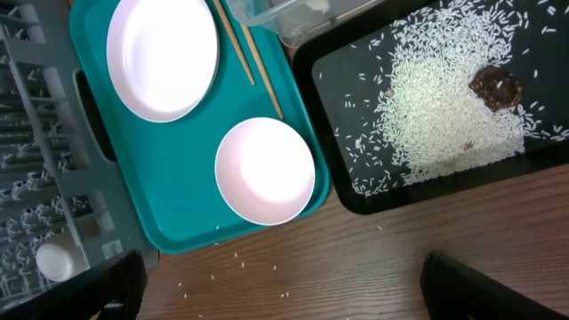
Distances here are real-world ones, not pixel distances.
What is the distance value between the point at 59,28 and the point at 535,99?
1.976ft

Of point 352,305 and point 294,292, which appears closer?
point 352,305

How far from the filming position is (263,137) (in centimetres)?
35.0

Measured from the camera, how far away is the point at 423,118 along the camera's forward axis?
293mm

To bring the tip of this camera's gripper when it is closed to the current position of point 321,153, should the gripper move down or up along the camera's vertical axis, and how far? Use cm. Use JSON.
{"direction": "up", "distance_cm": 4.1}

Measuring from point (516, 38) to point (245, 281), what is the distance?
41.2 cm

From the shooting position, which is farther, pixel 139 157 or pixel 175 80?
pixel 139 157

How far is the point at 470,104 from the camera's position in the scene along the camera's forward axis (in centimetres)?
27.5

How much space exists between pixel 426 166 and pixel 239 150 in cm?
21.2

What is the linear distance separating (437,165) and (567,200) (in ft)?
0.362

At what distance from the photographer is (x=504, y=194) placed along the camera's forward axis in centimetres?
27.8

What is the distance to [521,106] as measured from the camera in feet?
0.858

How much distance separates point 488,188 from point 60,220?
2.107 ft

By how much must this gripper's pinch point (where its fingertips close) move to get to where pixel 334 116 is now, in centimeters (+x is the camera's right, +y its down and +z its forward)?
(6.0, -8.2, 23.2)

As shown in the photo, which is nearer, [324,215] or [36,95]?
[324,215]

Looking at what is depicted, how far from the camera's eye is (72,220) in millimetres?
366

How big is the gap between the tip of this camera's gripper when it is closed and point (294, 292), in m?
0.317

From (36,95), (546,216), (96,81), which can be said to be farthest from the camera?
(96,81)

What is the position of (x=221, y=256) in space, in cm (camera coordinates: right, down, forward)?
(-8.7, 14.1, 41.5)

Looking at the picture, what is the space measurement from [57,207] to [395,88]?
1.865ft

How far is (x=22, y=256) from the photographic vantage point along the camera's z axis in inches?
20.60

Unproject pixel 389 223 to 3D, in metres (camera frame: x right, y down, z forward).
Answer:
(0.121, 0.072, 0.322)

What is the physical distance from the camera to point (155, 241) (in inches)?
17.36

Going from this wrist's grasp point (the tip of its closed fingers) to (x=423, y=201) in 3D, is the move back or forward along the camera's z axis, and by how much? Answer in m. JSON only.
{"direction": "forward", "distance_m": 0.193}

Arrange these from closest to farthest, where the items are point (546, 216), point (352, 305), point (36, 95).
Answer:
point (546, 216)
point (352, 305)
point (36, 95)

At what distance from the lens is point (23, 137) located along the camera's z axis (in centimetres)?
45.1

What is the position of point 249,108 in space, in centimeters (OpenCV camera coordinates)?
(-4.1, -6.4, 36.3)
